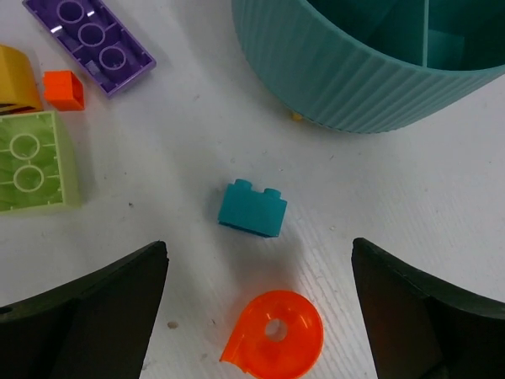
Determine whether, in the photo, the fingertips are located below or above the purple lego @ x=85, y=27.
Below.
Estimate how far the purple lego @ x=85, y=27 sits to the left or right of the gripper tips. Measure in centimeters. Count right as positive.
-9.0
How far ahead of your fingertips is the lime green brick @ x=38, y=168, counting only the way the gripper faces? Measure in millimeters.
35
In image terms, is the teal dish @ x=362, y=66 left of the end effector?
No.
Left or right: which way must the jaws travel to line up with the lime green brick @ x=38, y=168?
left
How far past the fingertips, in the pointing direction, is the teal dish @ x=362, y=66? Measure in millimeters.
35
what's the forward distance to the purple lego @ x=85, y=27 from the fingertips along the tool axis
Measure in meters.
0.098
